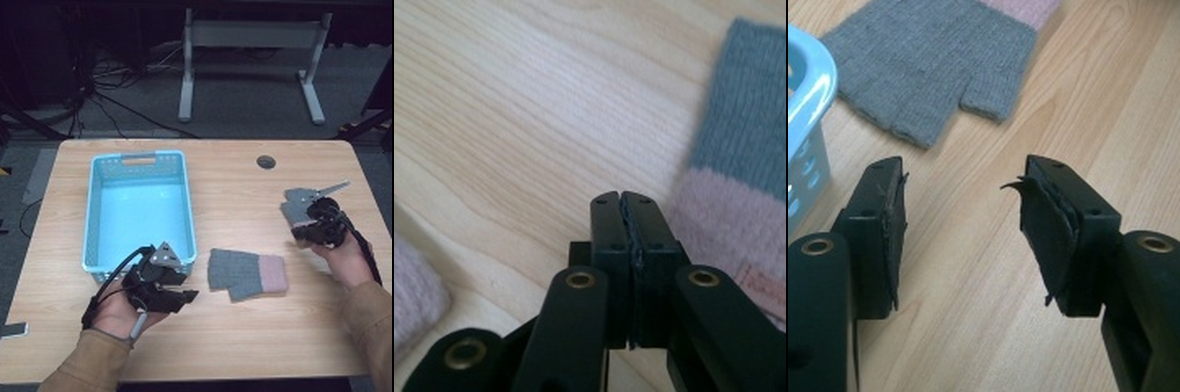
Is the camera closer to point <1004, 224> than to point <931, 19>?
yes
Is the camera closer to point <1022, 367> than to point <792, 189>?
no
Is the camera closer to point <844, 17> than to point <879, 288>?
no
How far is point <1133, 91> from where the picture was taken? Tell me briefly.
In camera coordinates, point <1133, 91> has a depth of 246 millimeters.
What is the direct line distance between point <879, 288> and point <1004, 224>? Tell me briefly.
The distance from point <879, 288> to point <1004, 224> is 116 millimeters.
